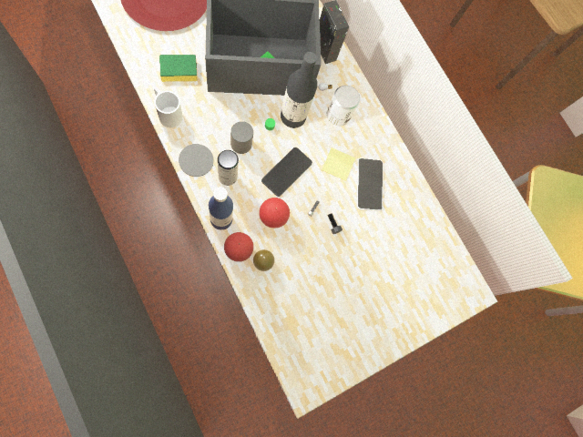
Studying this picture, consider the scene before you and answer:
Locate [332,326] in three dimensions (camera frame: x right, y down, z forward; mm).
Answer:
(109, 283, 1286)

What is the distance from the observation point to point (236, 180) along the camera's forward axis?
4.416ft

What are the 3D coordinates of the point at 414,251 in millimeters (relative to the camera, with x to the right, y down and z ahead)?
(344, 93, 1367)

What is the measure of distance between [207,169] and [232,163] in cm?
15.0

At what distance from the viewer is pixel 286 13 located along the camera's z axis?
136.9cm

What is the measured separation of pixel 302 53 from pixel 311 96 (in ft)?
0.962

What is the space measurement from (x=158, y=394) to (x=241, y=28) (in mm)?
1046

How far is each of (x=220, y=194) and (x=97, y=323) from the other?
37.0 centimetres

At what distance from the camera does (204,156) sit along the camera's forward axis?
1355 mm

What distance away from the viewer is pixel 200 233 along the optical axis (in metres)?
1.969

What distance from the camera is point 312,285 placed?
1.306 metres

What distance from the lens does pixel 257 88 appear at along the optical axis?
1.397 metres

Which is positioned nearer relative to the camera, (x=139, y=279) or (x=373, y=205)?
(x=373, y=205)

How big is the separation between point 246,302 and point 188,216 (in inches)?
31.58

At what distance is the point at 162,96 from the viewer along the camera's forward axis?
1.315m

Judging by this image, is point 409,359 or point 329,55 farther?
point 409,359

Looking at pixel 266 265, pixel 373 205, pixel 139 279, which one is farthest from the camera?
pixel 139 279

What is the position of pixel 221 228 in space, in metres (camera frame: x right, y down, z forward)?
(-0.185, 0.028, 1.300)

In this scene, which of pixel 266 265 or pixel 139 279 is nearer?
pixel 266 265

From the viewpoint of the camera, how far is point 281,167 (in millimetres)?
1371

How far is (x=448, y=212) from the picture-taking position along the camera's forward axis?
1579 millimetres

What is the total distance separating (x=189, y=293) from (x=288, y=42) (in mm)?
1004

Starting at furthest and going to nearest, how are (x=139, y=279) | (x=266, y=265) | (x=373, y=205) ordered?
(x=139, y=279) → (x=373, y=205) → (x=266, y=265)
